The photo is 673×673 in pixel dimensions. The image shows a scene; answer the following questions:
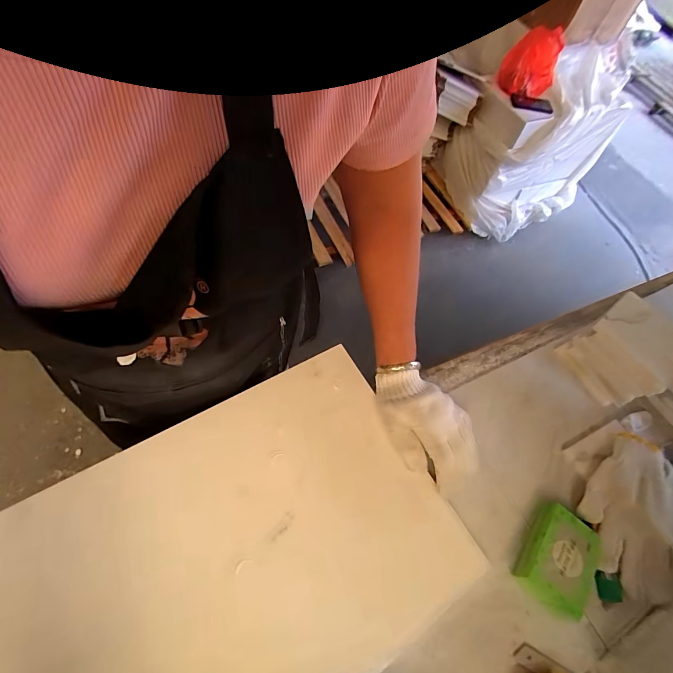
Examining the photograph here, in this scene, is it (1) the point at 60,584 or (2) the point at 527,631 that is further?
(2) the point at 527,631

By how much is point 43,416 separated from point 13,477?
0.643ft

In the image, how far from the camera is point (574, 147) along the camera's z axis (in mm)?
1692

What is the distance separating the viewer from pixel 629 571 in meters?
0.406

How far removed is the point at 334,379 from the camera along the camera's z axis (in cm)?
47.3

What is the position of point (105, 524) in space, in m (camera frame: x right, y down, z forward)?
(-0.232, 0.188, 0.364)

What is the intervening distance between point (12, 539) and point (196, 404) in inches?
7.87

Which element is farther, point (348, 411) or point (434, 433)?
point (348, 411)

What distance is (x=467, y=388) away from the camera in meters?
0.510

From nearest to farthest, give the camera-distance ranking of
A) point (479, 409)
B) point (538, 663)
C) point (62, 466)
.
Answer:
point (538, 663), point (479, 409), point (62, 466)

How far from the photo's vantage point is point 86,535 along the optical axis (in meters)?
0.353

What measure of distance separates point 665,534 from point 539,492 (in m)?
0.145

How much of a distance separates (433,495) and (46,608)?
379mm

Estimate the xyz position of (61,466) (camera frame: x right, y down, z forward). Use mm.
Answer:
(-832, 394, 1099)

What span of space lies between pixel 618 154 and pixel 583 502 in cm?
256.3

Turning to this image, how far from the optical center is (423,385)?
45.8 centimetres

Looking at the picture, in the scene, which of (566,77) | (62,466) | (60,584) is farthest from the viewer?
(566,77)

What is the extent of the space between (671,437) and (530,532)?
0.883 ft

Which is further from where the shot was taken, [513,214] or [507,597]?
[513,214]

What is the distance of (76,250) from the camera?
0.200 m

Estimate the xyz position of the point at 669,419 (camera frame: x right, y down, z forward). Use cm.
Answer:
(46.1, 11.5, 50.3)

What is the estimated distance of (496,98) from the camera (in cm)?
150.6

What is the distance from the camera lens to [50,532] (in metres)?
0.340
